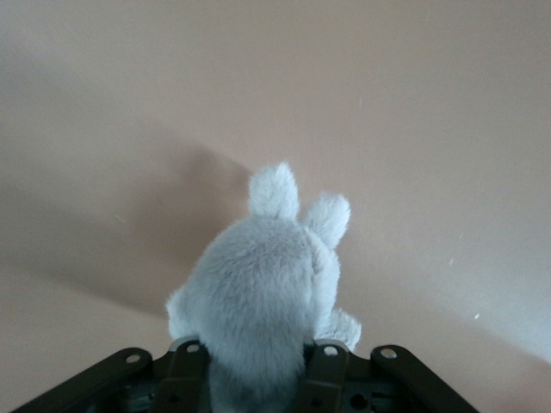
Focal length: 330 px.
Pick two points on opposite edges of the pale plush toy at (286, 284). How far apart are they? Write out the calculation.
True span: about 9.3 cm
Opposite edges: (211, 397), (345, 199)
Span in pixels = sqrt((345 - 211)^2 + (397 - 199)^2) = 239 px
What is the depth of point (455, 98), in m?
0.262
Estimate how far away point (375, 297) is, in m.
0.271
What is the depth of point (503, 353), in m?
0.333
